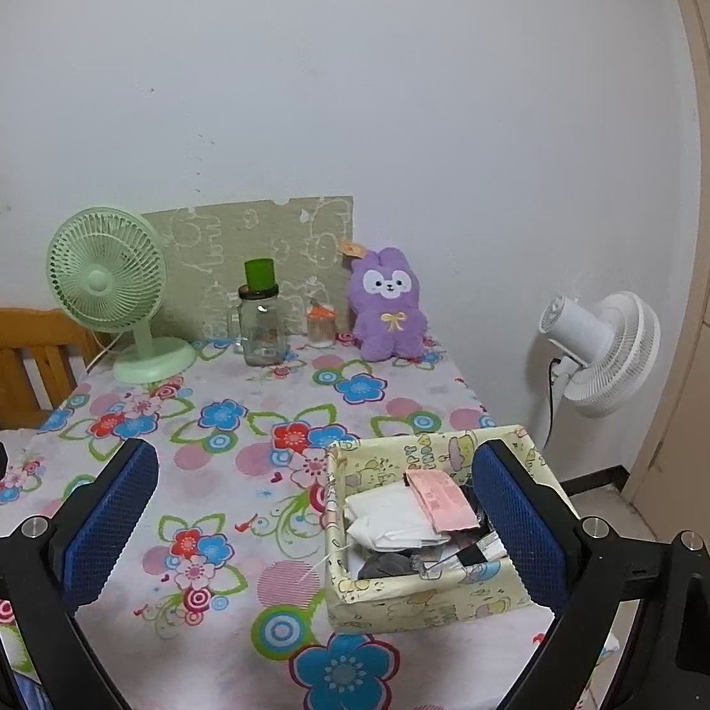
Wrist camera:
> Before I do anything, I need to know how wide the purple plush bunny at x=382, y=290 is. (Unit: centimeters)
around 12.1 centimeters
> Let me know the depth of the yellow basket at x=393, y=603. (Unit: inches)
around 8.6 inches
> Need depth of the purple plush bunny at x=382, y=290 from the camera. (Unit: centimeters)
around 71.1 centimeters
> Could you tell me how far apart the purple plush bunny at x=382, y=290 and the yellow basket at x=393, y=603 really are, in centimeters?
around 56.2 centimeters
